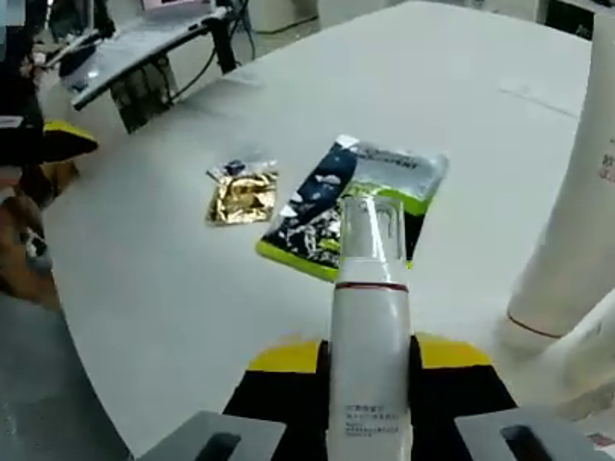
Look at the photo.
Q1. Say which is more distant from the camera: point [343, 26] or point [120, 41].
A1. That's point [343, 26].

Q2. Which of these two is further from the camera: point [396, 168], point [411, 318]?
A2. Point [396, 168].

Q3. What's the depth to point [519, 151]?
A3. I'd estimate 27.6 cm.

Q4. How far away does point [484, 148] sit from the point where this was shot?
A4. I'd say 28.8 cm.

